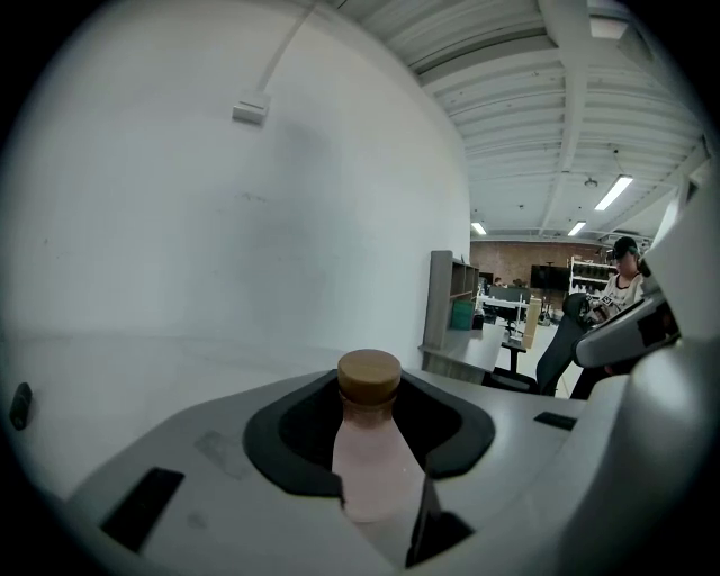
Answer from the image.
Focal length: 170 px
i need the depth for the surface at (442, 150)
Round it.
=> 102 centimeters.
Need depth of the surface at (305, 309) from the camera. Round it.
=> 47 centimeters.
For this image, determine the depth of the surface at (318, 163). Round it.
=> 44 centimeters.
